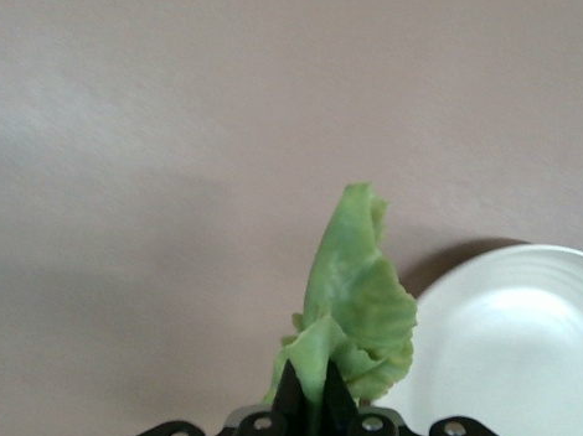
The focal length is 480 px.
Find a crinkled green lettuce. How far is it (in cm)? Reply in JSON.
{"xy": [357, 320], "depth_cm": 13.9}
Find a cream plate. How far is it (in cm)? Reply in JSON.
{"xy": [538, 344], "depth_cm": 30.9}
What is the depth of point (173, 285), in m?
0.28
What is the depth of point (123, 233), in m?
0.27
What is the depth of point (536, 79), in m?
0.31
